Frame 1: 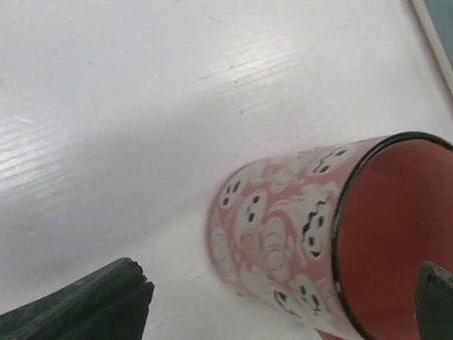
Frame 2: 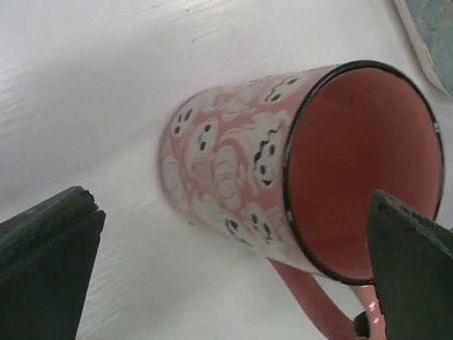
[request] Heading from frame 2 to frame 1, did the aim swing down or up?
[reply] up
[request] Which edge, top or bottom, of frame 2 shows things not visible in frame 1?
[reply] bottom
